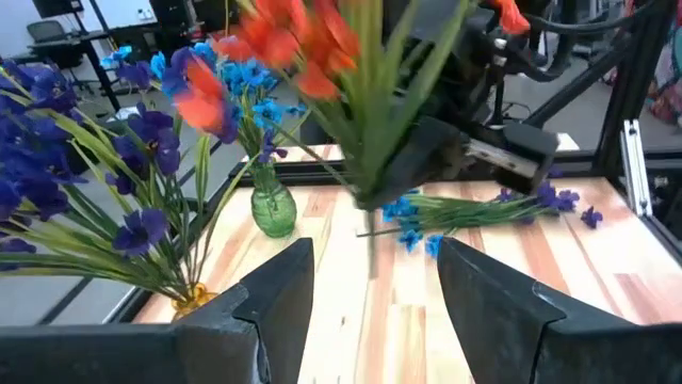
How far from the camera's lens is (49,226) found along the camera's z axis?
21.4 centimetres

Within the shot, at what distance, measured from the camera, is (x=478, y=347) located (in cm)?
8.0

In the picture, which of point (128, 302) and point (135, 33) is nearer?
point (128, 302)

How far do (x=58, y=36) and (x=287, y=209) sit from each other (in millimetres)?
4185

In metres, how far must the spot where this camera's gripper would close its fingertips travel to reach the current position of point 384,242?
0.449

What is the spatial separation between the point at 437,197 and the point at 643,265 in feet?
0.938

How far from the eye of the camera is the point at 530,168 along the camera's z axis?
23.4 centimetres

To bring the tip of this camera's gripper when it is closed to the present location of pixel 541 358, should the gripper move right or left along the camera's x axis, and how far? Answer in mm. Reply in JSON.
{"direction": "right", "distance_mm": 24}

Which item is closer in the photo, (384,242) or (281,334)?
(281,334)

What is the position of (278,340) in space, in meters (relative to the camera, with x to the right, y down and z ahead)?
(-0.013, 0.029, 0.069)

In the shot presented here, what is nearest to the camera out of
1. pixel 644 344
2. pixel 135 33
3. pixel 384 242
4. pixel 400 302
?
pixel 644 344

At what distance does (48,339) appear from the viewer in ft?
0.116

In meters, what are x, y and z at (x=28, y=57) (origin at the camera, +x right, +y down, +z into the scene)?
(-2.996, -1.309, 3.241)

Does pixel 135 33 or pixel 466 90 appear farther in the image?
pixel 135 33

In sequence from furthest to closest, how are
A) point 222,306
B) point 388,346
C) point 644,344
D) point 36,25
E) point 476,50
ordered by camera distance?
point 36,25 → point 388,346 → point 476,50 → point 222,306 → point 644,344

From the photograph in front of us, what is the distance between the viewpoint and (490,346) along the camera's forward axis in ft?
0.248

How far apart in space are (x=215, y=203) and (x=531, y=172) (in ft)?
1.970

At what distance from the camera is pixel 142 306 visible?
502 millimetres

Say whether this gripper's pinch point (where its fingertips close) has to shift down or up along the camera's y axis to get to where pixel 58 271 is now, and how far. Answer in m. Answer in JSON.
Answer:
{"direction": "down", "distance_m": 0.031}

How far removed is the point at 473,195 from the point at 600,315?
59.4 centimetres

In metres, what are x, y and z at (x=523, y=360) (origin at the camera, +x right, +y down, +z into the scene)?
(0.033, 0.031, 0.064)

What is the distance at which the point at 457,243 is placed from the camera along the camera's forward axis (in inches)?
3.94

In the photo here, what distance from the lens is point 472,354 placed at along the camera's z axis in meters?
0.084

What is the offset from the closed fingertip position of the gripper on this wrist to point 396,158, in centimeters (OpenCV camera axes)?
(2.7, -4.5, 13.5)

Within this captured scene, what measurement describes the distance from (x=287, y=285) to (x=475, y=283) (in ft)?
0.143

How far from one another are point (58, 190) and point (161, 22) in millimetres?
5079

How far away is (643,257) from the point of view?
1.507 feet
